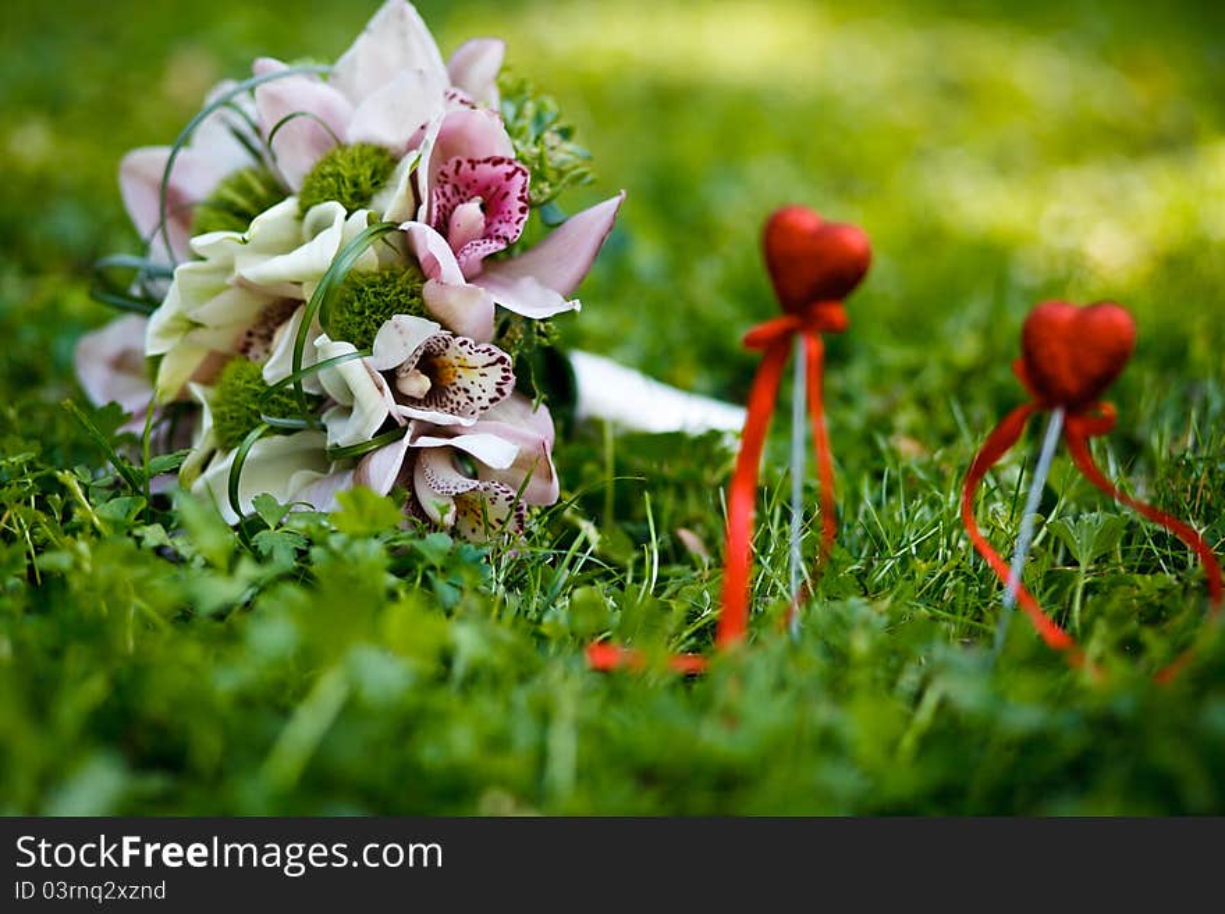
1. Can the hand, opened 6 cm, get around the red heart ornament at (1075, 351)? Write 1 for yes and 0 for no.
1
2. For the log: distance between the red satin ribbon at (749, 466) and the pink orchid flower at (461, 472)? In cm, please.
Around 11.4 cm.
